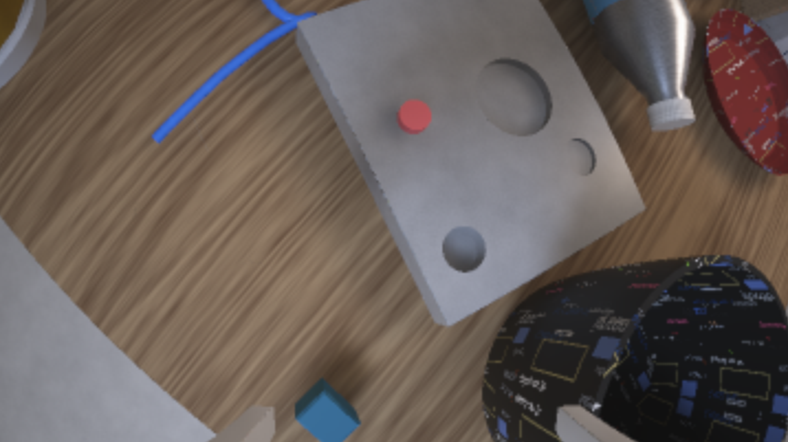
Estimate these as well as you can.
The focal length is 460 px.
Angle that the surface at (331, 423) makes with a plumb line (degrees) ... 90
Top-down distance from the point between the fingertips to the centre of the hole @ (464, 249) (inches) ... 2.9
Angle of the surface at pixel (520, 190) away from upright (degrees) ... 90
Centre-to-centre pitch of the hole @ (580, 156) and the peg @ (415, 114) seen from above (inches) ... 3.8
